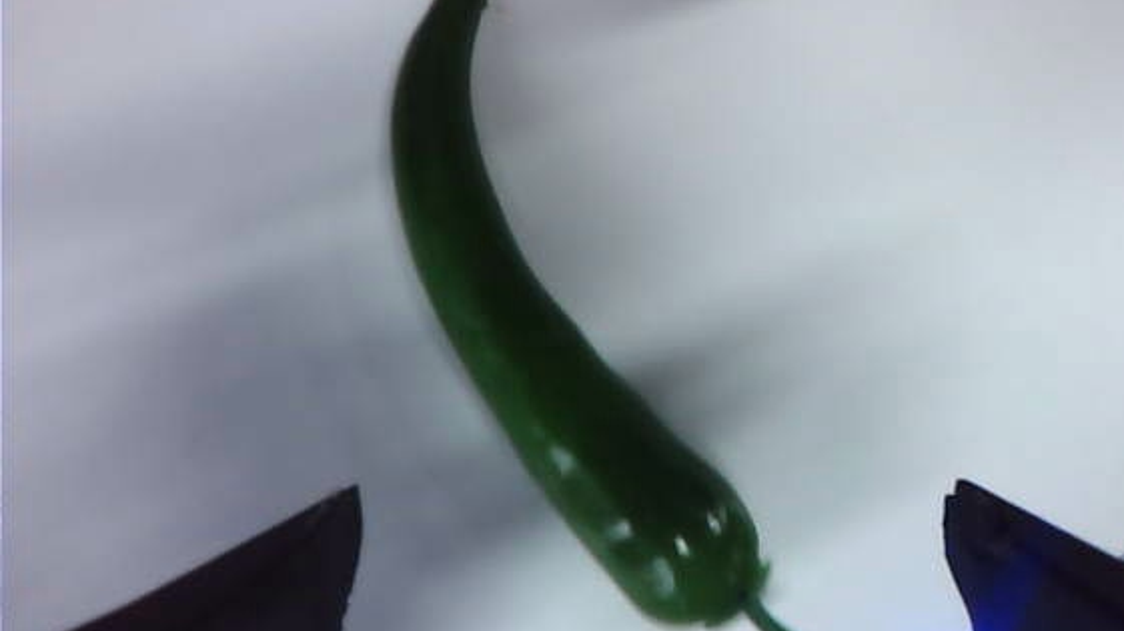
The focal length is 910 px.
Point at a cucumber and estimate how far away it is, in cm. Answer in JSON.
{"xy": [537, 333], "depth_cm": 18.0}
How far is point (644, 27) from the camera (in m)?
0.22
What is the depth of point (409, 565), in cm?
20.4
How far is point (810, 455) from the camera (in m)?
0.23
